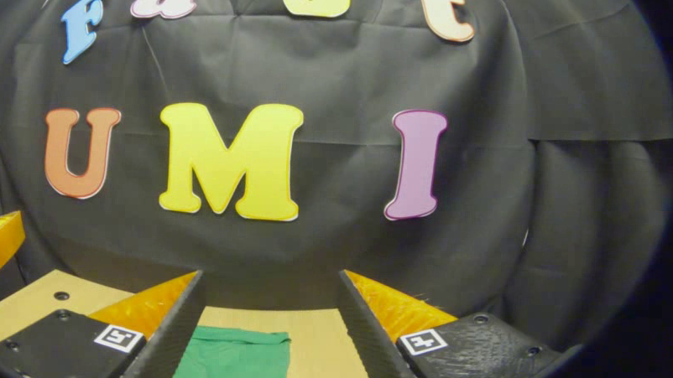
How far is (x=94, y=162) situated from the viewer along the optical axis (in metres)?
0.290

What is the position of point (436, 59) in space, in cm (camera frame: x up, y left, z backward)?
(20.6, -16.2, -33.9)

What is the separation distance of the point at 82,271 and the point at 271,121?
1.569ft

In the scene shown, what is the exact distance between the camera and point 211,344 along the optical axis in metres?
0.328

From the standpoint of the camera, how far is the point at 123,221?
1.032 feet

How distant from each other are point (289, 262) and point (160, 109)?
308 mm

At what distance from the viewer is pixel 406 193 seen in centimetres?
37.8

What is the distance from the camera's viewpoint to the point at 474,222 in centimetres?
42.3

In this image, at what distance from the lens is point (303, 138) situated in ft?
1.080

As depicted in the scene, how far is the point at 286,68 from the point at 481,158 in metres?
0.336

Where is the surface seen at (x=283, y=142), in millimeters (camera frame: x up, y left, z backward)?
(67, 66, -328)

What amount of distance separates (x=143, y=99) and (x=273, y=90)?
0.196 meters

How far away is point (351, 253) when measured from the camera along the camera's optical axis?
38.1 centimetres

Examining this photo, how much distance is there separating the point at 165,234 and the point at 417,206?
374 millimetres

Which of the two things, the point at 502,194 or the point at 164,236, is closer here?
the point at 164,236

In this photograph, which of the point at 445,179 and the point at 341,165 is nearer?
the point at 341,165

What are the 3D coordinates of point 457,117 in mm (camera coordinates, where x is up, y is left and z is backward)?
(112, -188, -365)

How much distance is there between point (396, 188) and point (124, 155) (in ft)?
1.300

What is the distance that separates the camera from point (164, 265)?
347mm

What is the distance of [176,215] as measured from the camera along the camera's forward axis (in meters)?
0.333
